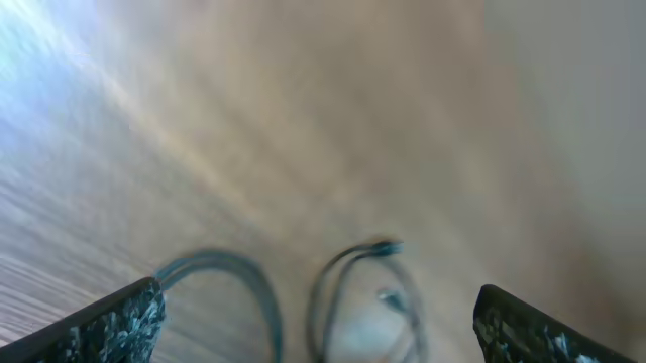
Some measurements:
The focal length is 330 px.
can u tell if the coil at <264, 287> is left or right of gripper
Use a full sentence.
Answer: To line up with the coil at <264, 287>, the gripper must shift left.
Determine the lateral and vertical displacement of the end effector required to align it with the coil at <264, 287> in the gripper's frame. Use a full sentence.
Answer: Aligning the claw with the coil at <264, 287> in the gripper frame takes 4.3 cm to the left and 10.6 cm down.
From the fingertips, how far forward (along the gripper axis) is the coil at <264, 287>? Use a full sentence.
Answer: Counting only the direction the gripper points, the coil at <264, 287> is ahead of the jaw tips by 11.3 cm.
